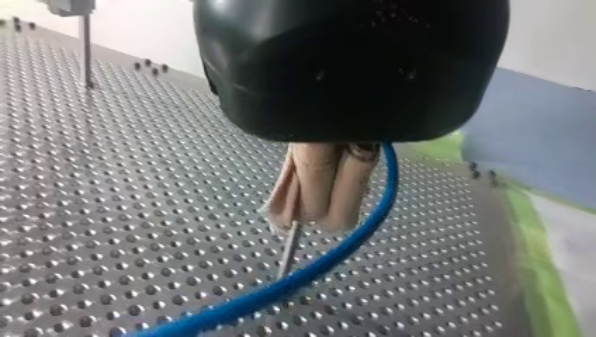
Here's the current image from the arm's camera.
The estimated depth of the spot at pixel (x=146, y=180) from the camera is 41.1 cm.
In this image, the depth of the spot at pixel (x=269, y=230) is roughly 39.0 cm.
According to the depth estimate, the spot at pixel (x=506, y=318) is 35.8 cm from the camera.
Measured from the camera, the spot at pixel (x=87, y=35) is 53.6 cm away.
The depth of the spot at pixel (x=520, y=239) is 48.4 cm.
